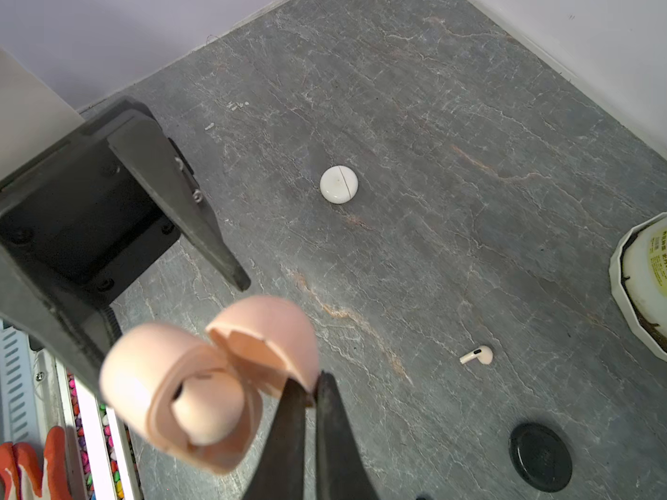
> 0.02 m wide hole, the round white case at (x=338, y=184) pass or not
No
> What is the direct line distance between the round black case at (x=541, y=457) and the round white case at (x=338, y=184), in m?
0.321
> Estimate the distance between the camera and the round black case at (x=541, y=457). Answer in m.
0.287
